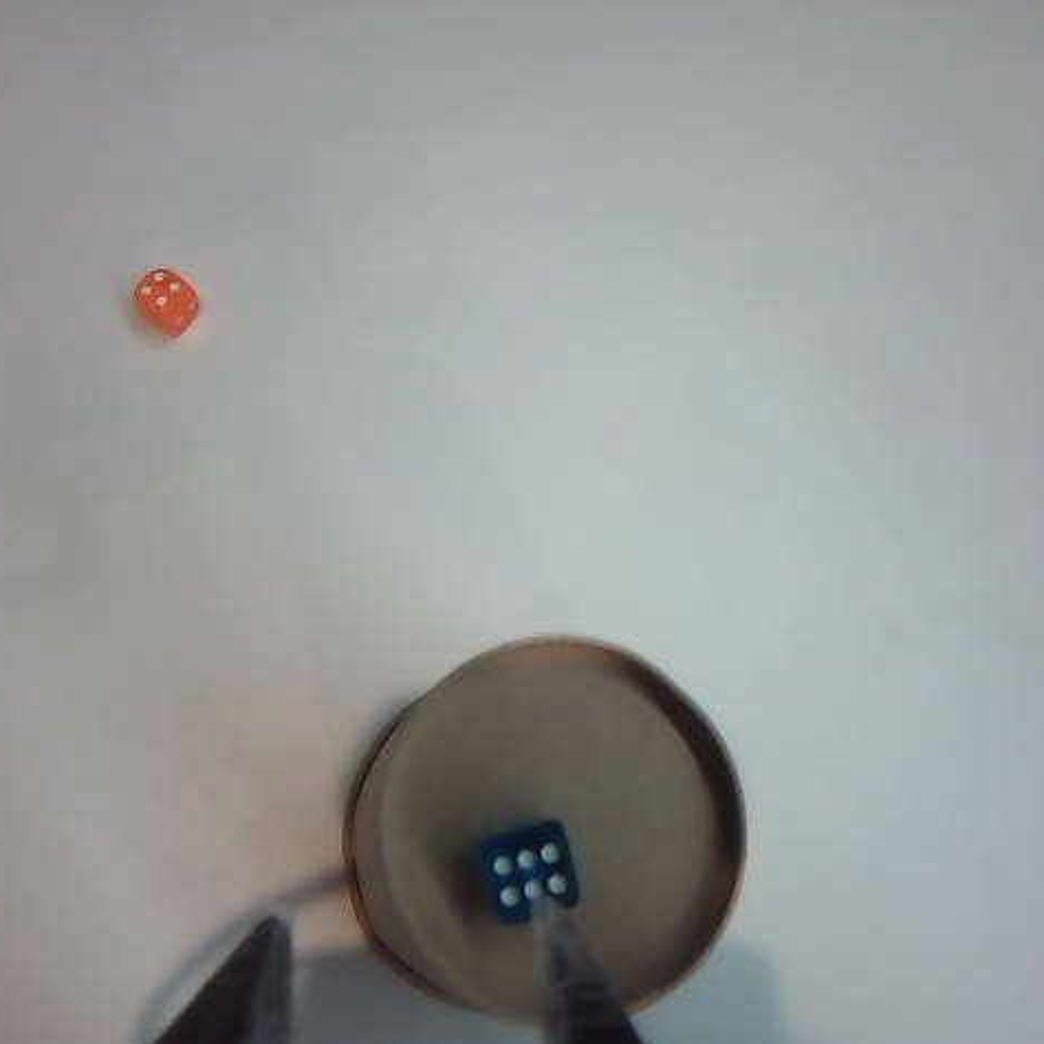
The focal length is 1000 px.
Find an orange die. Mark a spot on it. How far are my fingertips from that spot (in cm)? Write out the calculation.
Where the fingertips would meet: pixel (416, 915), depth ≈ 9.6 cm
Orange die: pixel (166, 300), depth ≈ 24.9 cm
Forward = object depth − fingertip depth = 24.9 − 9.6 = 15.3 cm
Right of the fingertips ≈ -7.6 cm
Down from the fingertips ≈ -9.3 cm
Total distance = √(forward² + right² + down²) = √(15.3² + (-7.6)² + (-9.3)²) = 19.5 cm
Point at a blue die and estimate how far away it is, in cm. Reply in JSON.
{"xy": [525, 866], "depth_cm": 13.3}
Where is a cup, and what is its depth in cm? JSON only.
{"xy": [642, 774], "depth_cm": 14.4}
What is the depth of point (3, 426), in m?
0.247
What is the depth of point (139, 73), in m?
0.283
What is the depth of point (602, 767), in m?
0.144
